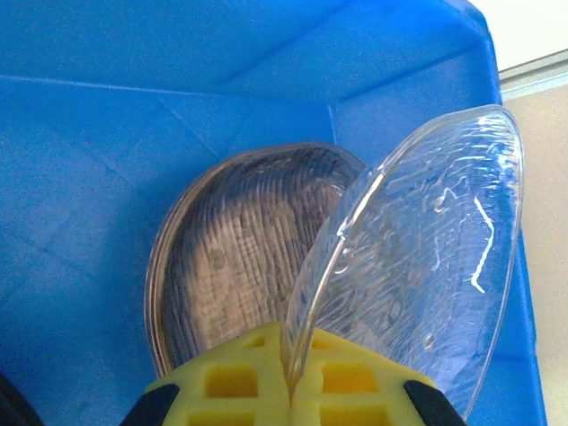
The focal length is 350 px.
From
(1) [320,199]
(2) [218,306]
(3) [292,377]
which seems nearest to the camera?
(3) [292,377]

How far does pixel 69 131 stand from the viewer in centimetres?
11.7

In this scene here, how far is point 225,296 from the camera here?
0.452ft

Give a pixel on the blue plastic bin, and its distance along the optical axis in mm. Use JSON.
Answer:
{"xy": [179, 52], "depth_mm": 111}

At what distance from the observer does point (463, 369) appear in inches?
6.98

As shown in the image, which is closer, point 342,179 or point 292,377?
point 292,377

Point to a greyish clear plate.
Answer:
[236, 254]

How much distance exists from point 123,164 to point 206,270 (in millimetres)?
49

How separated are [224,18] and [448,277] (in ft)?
0.49

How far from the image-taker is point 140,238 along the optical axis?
13.1cm

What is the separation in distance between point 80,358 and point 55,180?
0.191 feet

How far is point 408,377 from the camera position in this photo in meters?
0.07

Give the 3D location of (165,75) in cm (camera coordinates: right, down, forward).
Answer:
(-4.2, -4.9, 12.6)

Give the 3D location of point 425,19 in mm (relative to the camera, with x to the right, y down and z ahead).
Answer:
(51, -69, 125)

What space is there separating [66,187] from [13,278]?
1.23 inches

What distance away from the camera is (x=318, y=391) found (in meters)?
0.06

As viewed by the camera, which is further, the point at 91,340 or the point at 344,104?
the point at 344,104

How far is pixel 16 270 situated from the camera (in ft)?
0.34

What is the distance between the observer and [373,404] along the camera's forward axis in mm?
58
